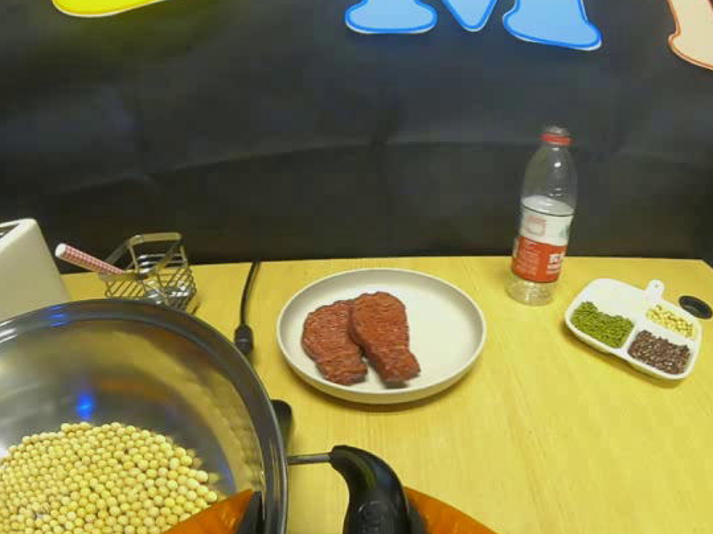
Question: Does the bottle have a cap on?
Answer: Yes, a red one

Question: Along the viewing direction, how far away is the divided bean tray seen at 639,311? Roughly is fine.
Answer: Approximately 43 cm.

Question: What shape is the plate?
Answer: Round

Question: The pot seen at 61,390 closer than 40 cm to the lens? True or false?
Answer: true

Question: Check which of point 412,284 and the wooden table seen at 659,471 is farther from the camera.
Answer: Point 412,284 lies farther out.

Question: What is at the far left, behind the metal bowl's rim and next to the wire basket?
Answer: A white boxy object

